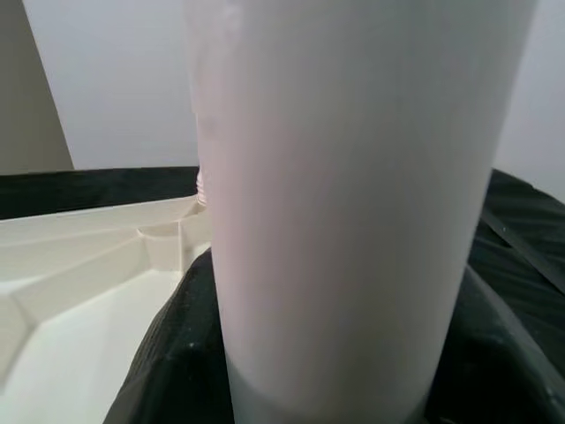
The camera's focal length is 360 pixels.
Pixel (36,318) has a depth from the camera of 25cm.
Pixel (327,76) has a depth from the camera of 4cm.
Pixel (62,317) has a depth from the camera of 26cm.
